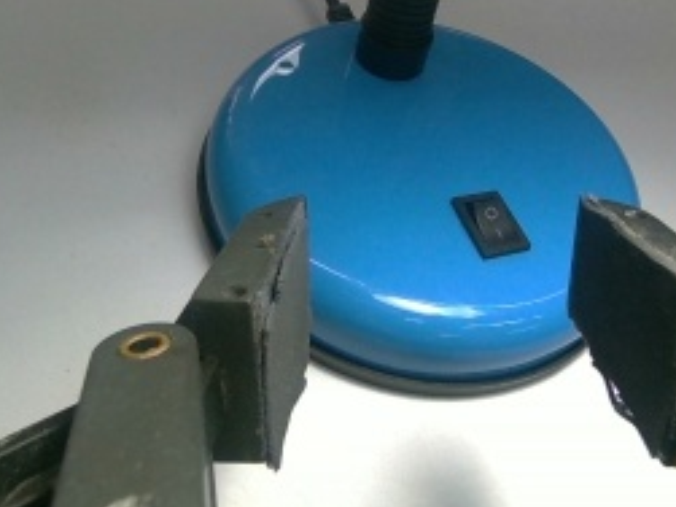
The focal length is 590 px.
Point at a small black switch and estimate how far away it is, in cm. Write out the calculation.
Pixel: (499, 238)
Endpoints: (473, 194), (507, 252)
Apparent size = √((507 − 473)² + (252 − 194)²) = 67 px
Physical size ≈ 1.9 cm
Distance from the camera = focal length × physical size ÷ apparent size = 590 × 1.9 ÷ 67 = 16.7 cm
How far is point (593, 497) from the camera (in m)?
0.144
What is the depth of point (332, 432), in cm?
14.2
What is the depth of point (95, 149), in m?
0.182
